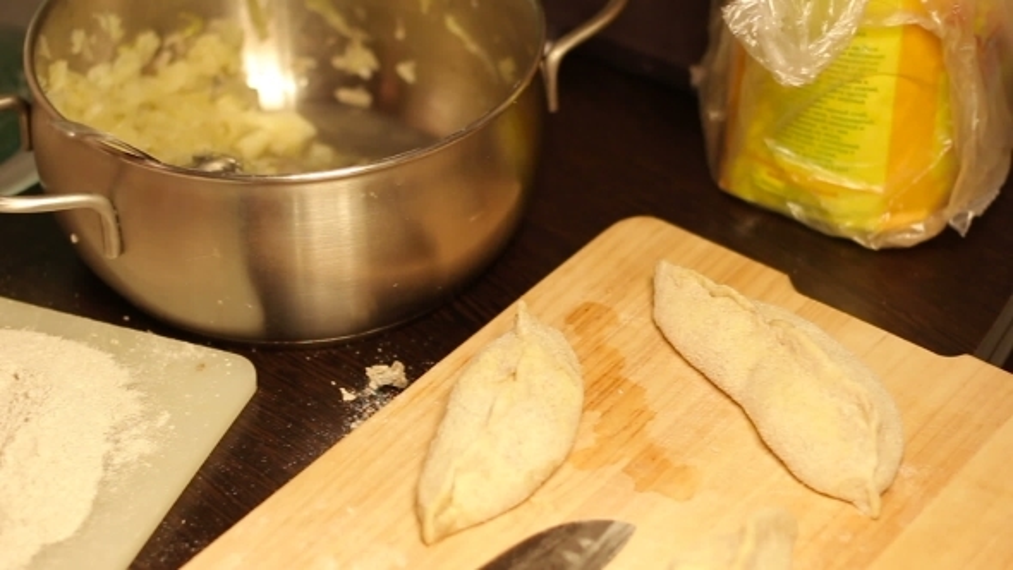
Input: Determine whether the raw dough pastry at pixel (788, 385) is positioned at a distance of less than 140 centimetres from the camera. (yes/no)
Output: yes
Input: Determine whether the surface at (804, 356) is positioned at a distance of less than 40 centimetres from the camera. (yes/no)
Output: no
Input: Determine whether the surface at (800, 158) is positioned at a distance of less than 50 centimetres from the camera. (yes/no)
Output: no
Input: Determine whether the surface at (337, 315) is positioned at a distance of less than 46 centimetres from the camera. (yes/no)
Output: no
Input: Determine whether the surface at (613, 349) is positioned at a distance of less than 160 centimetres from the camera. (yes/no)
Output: yes
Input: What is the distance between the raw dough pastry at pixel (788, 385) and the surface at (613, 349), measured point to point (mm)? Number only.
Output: 76
